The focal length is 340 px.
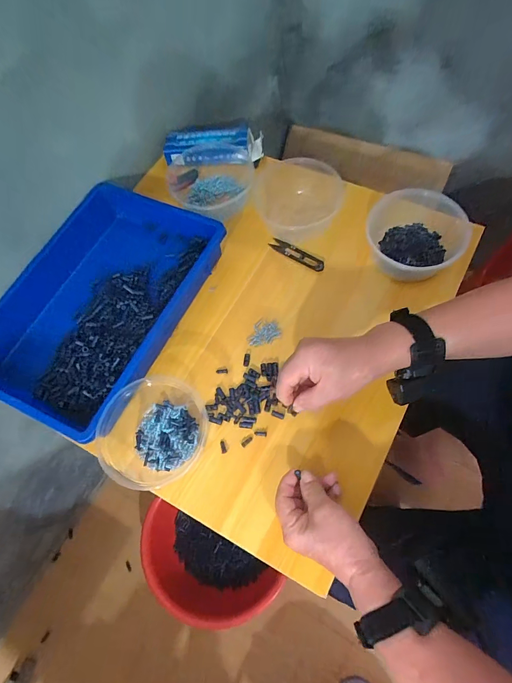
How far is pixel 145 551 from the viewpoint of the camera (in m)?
0.783

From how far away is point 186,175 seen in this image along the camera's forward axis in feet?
2.130

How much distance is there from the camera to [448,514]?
45.0cm

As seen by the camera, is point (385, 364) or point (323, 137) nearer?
point (385, 364)

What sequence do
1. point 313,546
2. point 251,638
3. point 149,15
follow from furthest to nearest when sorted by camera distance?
point 251,638, point 149,15, point 313,546

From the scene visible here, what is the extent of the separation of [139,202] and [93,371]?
0.276 metres

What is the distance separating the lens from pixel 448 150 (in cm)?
87.0

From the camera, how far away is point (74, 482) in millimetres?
788

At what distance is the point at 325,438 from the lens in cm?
44.4

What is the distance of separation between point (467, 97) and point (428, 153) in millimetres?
136

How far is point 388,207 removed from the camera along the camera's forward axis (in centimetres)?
55.9

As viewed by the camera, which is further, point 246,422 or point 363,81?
point 363,81

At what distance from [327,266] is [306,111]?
24.94 inches

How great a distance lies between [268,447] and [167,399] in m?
0.157

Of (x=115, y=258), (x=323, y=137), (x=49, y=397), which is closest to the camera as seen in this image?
(x=49, y=397)

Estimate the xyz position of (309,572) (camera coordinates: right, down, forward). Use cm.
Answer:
(6.3, 27.5, 37.4)

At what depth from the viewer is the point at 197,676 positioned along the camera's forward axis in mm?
745

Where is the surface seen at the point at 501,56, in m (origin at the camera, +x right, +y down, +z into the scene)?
(0.465, -0.528, 0.691)

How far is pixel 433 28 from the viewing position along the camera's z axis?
661 mm

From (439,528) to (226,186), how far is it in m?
0.629

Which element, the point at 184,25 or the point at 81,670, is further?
the point at 81,670

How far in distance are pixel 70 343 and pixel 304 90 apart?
79.6 centimetres

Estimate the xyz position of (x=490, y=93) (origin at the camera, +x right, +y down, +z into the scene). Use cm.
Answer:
(48.9, -50.6, 75.4)
